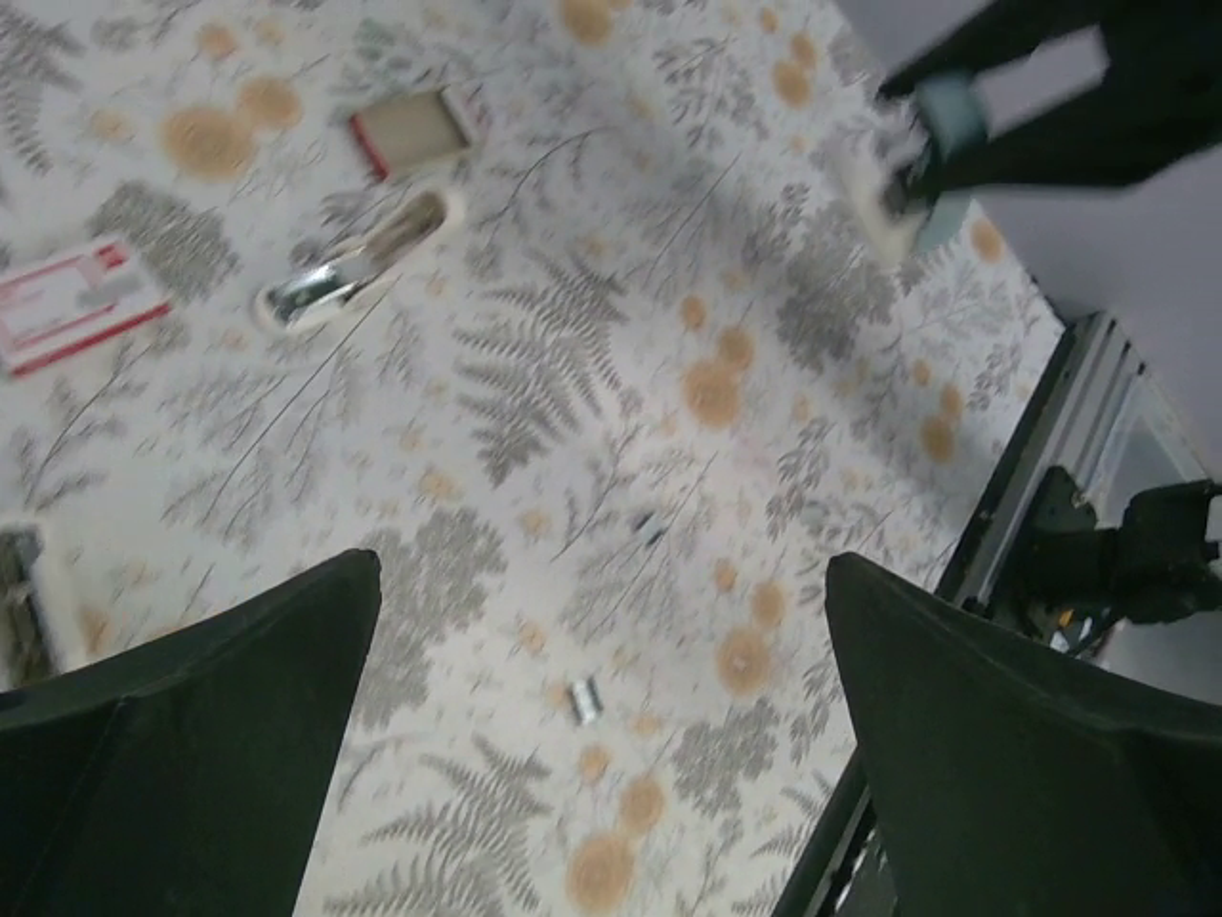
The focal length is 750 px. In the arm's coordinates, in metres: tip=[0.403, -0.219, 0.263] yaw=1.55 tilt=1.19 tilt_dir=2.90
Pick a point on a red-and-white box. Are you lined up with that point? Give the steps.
Red-and-white box: at (69, 300)
Spot straight below the gripper: (357, 618)
Gap right in the image ≈ -0.135 m
Gap up in the image ≈ 0.129 m
Image right, in the arm's axes = (cos(yaw), sin(yaw)) = (cos(1.55), sin(1.55)) = (0.021, 1.000)
Image up, in the arm's axes = (-sin(yaw), cos(yaw)) = (-1.000, 0.021)
Move = gap right × image right + gap up × image up = -0.135 × (0.021, 1.000) + 0.129 × (-1.000, 0.021) = (-0.132, -0.132) m
Target = tip + move = (0.403, -0.219) + (-0.132, -0.132) = (0.271, -0.351) m
Distance to move = √((-0.132)² + (-0.132)²) = 0.187 m
Lined up (within 0.02 m)? 0.187 ≥ 0.02, so no
